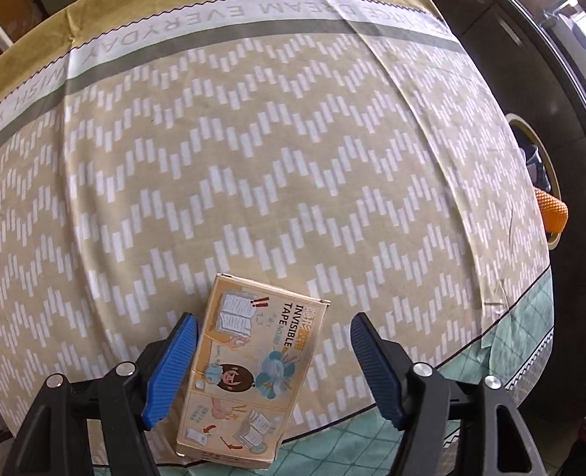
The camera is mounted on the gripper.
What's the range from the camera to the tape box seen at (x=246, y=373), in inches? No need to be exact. 4 inches
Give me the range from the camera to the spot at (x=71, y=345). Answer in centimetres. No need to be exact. 11 centimetres
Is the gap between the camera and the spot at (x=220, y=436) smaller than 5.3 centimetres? no
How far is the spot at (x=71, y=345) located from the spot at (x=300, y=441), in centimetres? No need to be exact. 15 centimetres
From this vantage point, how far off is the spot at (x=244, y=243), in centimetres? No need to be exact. 14 centimetres
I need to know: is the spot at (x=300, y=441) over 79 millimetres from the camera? yes
